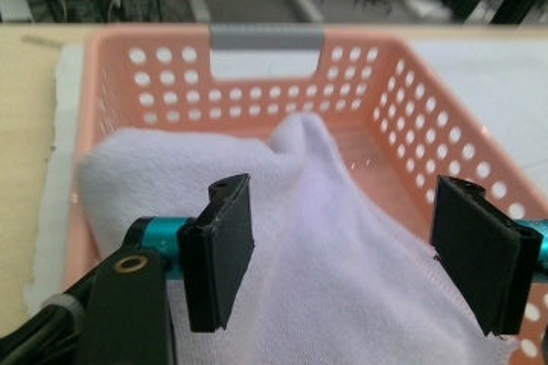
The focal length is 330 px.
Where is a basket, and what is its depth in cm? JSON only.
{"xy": [410, 137], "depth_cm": 25.6}
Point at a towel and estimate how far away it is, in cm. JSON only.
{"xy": [349, 300], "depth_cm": 19.0}
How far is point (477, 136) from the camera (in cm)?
20.1
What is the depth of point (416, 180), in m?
0.25
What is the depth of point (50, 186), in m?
0.22
